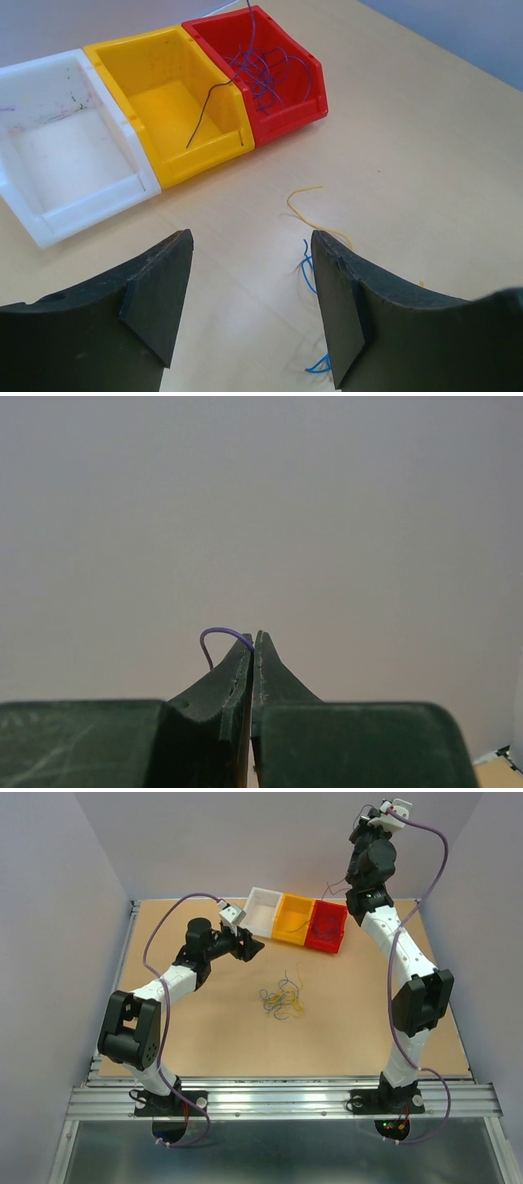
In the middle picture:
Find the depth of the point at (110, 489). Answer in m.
0.293 meters.
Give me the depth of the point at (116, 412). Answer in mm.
Depth: 272 millimeters.
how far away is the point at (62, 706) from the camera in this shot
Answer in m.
Looks like 0.034 meters.
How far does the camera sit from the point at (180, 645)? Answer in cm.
Somewhere near 36.7 centimeters.
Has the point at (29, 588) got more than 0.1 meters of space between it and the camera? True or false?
True.
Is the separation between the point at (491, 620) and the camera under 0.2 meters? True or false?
False.
